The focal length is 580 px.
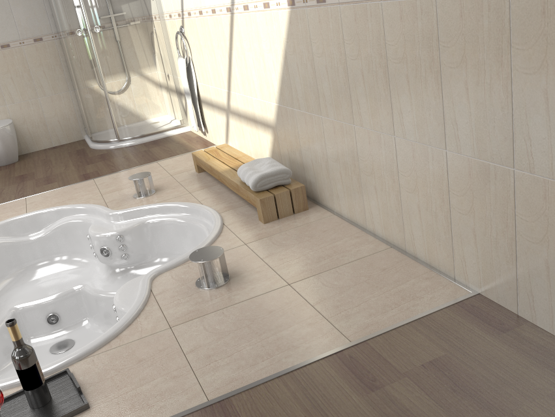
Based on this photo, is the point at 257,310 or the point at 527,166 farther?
the point at 257,310

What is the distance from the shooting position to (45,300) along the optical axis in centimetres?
349

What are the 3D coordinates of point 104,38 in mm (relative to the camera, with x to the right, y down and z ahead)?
(-1495, -1461, 4918)

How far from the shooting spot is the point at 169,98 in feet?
17.3

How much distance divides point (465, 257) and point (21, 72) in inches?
191

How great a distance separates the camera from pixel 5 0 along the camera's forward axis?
17.3 feet

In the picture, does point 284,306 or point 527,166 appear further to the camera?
point 284,306

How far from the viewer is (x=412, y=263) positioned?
234 cm

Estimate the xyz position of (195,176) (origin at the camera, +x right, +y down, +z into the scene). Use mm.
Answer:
(-563, -221, 3974)

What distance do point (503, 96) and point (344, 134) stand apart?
102 centimetres

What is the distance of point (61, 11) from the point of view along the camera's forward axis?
4.93m

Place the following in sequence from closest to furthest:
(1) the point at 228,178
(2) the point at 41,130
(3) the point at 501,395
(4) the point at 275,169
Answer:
(3) the point at 501,395 < (4) the point at 275,169 < (1) the point at 228,178 < (2) the point at 41,130

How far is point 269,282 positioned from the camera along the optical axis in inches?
94.0

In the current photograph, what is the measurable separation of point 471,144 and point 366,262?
2.40 ft

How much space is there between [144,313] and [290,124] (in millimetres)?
1368

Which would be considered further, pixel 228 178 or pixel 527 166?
pixel 228 178

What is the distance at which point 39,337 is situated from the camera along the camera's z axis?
3.51m

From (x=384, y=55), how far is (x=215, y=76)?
87.5 inches

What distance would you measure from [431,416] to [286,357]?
1.67 ft

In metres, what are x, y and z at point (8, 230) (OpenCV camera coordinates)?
(-1.75, 0.14, 3.70)

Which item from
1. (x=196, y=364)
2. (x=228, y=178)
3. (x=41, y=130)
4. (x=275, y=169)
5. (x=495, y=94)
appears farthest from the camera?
(x=41, y=130)

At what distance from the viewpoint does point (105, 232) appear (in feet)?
11.1

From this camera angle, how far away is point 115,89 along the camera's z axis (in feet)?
16.6
